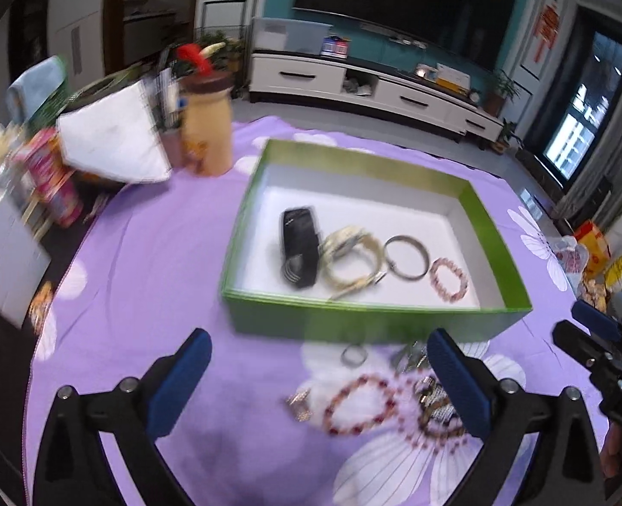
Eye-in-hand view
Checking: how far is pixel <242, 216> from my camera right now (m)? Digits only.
0.204
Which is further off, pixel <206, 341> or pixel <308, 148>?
pixel <308, 148>
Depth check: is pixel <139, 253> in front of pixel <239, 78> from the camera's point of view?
Yes
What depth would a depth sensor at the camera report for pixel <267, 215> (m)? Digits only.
0.307
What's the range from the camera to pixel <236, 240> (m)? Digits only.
0.189
